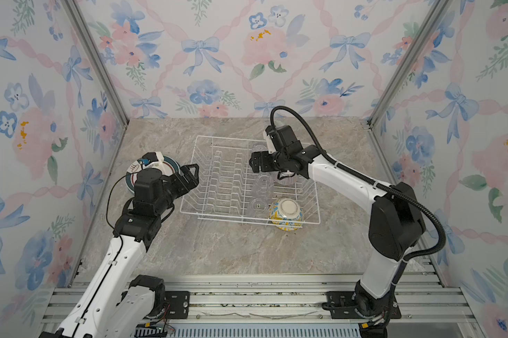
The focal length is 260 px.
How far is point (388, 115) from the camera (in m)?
1.157
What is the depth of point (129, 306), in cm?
57.4
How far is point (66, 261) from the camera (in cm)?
84.6
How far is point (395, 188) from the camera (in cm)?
50.0
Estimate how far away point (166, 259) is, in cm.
84.2
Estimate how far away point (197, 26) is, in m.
0.919
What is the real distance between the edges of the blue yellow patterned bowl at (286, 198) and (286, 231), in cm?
10.8
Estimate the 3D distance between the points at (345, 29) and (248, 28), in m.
0.350
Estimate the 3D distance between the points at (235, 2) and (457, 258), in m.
1.072
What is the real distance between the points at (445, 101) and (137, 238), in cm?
99.5
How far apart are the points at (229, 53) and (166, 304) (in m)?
0.877
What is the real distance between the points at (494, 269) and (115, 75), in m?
1.375
